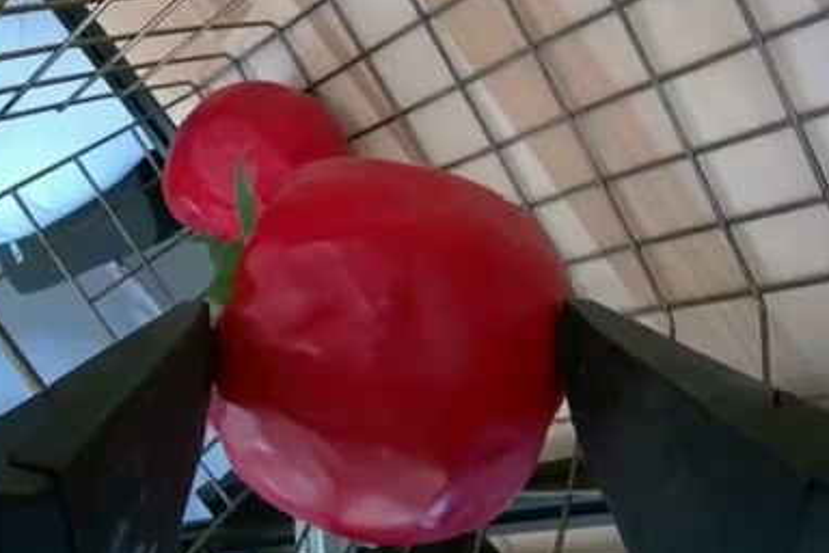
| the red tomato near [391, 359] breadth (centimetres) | 5.1 |
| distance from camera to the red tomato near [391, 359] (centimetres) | 9.7 |
